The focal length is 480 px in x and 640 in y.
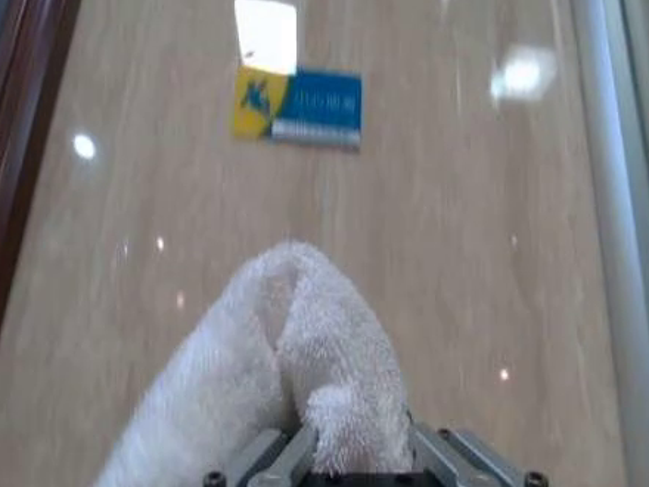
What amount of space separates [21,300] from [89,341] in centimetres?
6.1

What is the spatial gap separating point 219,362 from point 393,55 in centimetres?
36.3

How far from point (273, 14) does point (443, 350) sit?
0.293 m

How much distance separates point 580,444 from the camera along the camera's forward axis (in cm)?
35.8

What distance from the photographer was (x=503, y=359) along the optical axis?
379 millimetres

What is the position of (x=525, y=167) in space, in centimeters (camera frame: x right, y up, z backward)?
(18.6, 5.3, -43.9)

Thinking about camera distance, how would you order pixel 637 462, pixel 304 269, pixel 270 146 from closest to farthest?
pixel 304 269, pixel 637 462, pixel 270 146

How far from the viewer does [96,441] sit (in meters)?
0.346

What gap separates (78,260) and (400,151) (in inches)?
11.07

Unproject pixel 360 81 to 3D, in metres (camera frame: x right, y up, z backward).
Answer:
(0.035, 0.115, -0.458)

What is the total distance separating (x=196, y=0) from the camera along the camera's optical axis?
1.579 ft

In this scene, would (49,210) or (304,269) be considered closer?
(304,269)

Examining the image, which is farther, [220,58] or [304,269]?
[220,58]

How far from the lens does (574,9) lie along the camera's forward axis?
50.4cm

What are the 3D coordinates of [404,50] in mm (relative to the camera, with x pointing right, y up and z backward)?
(80, 142, -475)

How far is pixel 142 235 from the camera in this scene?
400 millimetres

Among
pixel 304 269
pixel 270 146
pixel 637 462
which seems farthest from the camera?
pixel 270 146

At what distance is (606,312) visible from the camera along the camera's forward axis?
0.396m

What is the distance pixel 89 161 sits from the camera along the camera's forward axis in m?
0.418

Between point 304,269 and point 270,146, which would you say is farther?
point 270,146

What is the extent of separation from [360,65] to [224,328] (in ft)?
1.101

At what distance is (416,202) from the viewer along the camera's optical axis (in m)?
0.422

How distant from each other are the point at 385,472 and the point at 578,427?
0.959ft
